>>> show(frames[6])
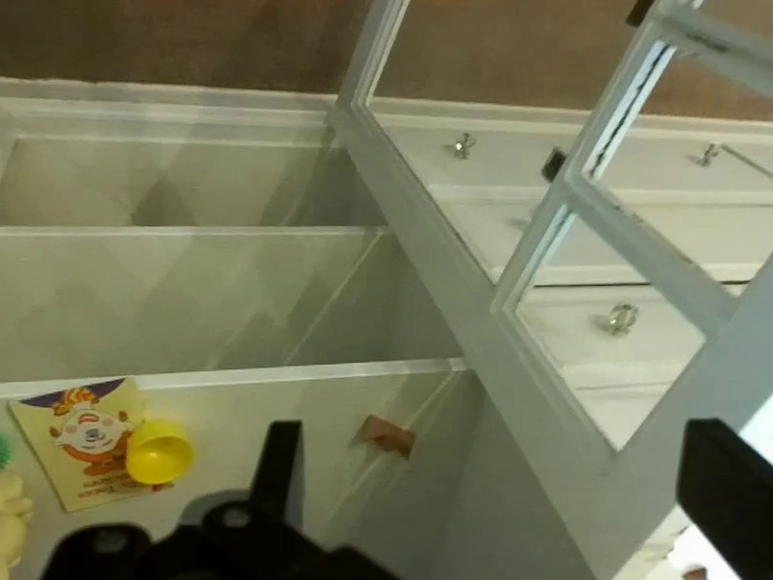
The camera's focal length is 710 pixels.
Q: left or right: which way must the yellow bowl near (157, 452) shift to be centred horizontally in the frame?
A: right
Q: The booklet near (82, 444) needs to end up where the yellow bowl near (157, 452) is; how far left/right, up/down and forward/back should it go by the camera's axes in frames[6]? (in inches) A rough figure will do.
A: right 3 inches, then down 0 inches, then back 0 inches
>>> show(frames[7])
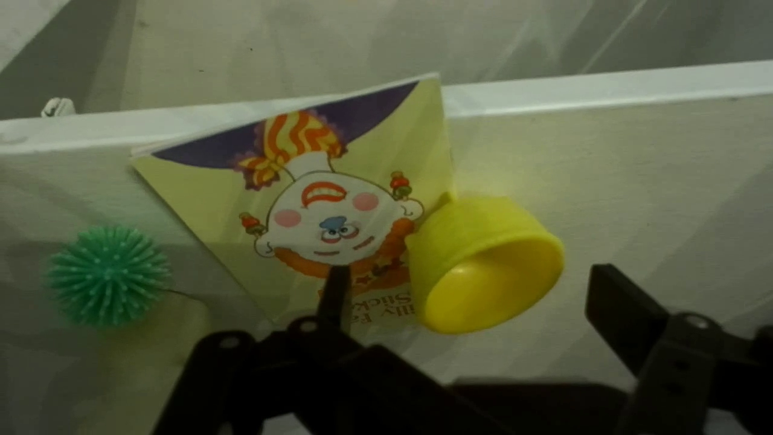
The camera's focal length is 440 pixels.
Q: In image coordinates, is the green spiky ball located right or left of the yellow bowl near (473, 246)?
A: left
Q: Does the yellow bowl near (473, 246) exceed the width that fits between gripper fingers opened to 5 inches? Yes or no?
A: no
